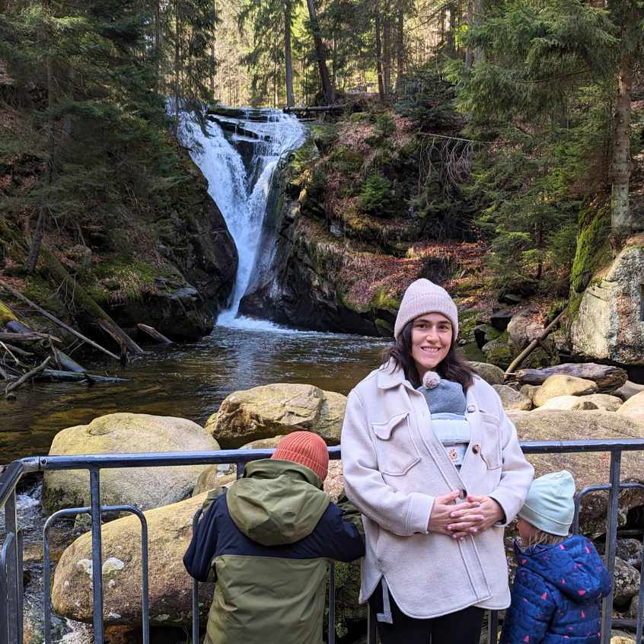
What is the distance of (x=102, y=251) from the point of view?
18578 mm

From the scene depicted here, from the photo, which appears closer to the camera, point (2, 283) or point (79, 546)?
point (79, 546)

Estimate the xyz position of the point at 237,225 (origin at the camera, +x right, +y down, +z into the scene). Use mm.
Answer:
(-3932, -4461, 25828)

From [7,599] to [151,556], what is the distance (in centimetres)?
195

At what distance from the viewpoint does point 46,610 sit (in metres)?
2.55

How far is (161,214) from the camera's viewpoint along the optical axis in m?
21.5

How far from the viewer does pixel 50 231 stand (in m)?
18.0

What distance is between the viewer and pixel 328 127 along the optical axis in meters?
24.4

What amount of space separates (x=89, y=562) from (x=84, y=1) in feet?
54.7

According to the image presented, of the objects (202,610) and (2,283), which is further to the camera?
(2,283)

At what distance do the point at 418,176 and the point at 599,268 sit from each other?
12363mm

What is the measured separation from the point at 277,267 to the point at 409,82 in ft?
33.5

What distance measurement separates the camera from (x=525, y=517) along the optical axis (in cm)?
237

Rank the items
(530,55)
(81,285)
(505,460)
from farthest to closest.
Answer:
1. (81,285)
2. (530,55)
3. (505,460)

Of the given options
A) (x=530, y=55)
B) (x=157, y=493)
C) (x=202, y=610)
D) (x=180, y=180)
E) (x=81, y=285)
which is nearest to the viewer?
(x=202, y=610)

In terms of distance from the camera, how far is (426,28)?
38.2 m

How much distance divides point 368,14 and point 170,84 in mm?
10216

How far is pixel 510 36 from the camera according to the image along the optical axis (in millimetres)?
10258

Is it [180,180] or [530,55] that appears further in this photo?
[180,180]

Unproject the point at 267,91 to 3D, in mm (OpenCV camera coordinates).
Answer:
(-4308, -18225, 44125)

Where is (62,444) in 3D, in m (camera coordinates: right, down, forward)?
(-3.28, 1.55, 7.05)

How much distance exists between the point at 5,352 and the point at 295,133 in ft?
64.8

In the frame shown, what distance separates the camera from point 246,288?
24.7 metres
